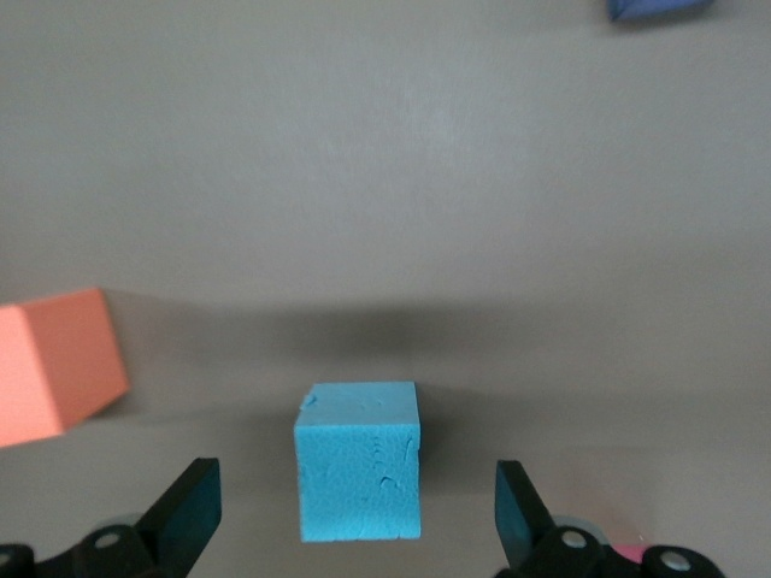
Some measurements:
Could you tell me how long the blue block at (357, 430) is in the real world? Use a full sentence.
The true length of the blue block at (357, 430), not its pixel size, is 79 mm.
